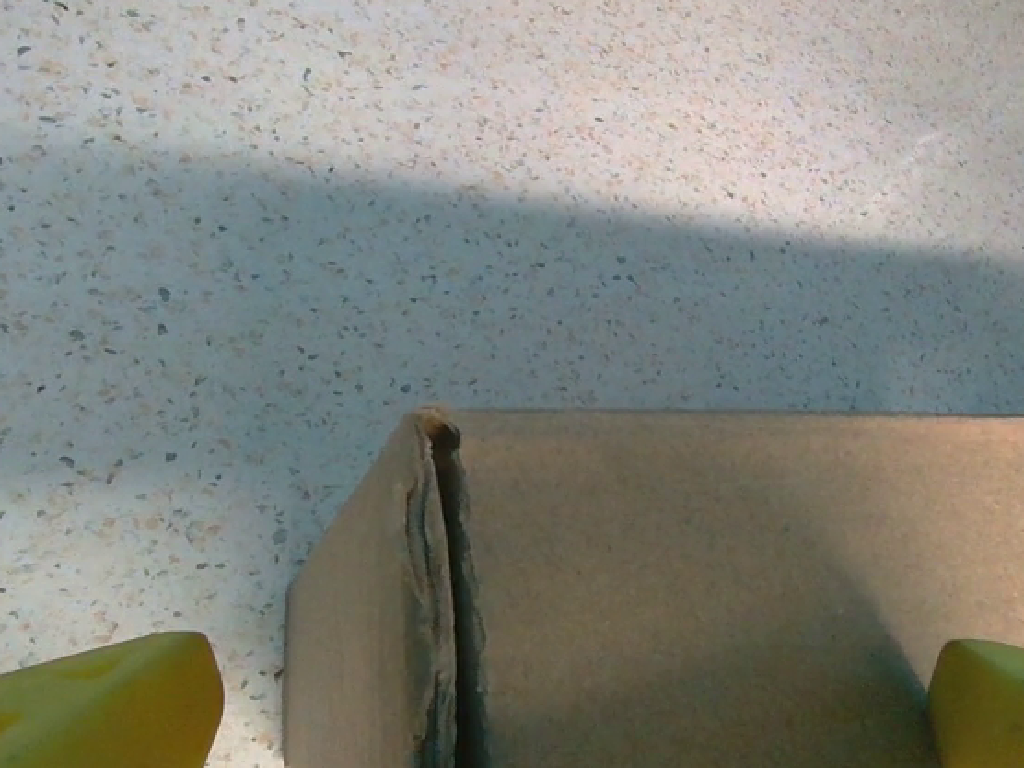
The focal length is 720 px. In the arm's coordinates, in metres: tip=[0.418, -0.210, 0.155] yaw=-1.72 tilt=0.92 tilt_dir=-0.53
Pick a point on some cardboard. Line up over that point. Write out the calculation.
Cardboard: pixel (628, 630)
Going straight down, the gripper lands at: (571, 676)
Offset right in the image ≈ -0.001 m
Offset up in the image ≈ 0.005 m
Image right, in the arm's axes = (cos(yaw), sin(yaw)) = (cos(-1.72), sin(-1.72)) = (-0.149, -0.989)
Image up, in the arm's axes = (-sin(yaw), cos(yaw)) = (0.989, -0.149)
Move = offset right × image right + offset up × image up = -0.001 × (-0.149, -0.989) + 0.005 × (0.989, -0.149) = (0.005, 0.000) m
New position = tip + move = (0.418, -0.210) + (0.005, 0.000) = (0.423, -0.210) m
Length of the move = √(0.005² + 0.000²) = 0.005 m
Lined up before the move (within 0.02 m)? 0.005 < 0.02, so yes
